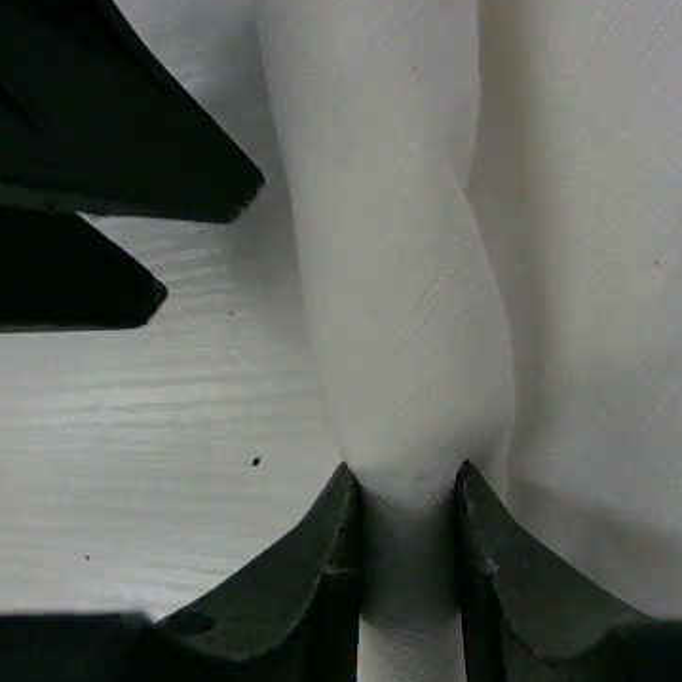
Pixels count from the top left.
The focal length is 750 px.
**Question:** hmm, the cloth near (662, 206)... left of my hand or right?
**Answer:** Right.

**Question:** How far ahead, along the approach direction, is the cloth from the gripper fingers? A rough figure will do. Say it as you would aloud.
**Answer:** Two centimetres.

